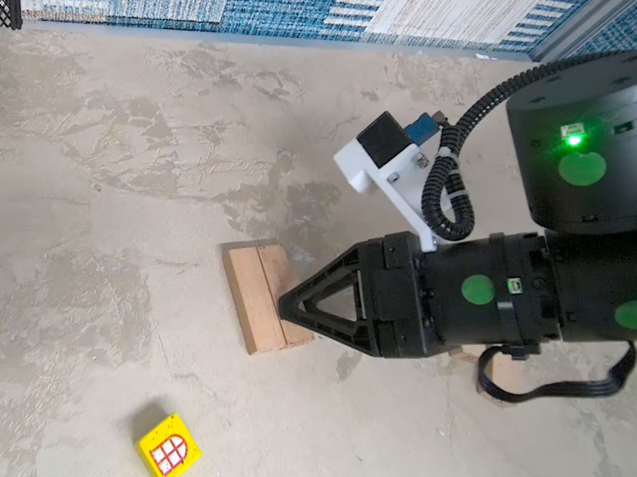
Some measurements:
Depth-wise, of point (260,429) and point (610,175), the nearer is point (610,175).
From the camera's viewpoint, the farther of point (402,406) and point (92,427) is point (402,406).
The yellow cube near (168,450) lies at roughly 24 cm from the camera.
The estimated depth of point (448,276) from the camera is 28 cm.
The actual distance between point (448,276) and the yellow cube near (168,450) is close to 19 cm.
The distance of point (37,291) from point (92,427) is about 9 cm.
